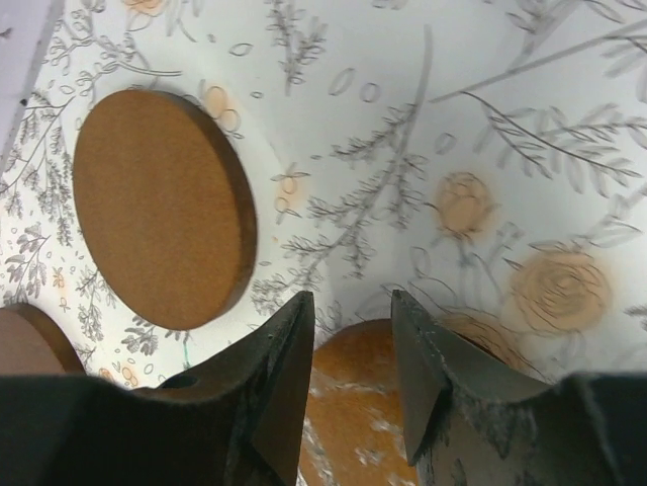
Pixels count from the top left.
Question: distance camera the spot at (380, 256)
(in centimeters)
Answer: 15.7 cm

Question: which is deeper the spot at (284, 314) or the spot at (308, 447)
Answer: the spot at (308, 447)

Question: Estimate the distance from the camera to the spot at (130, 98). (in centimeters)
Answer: 18.9 cm

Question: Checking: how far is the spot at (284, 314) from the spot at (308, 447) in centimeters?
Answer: 9.6 cm

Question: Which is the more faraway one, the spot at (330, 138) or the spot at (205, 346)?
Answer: the spot at (205, 346)

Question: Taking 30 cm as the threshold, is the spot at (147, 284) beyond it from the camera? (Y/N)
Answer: N

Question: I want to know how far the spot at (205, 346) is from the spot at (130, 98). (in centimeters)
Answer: 11.9 cm

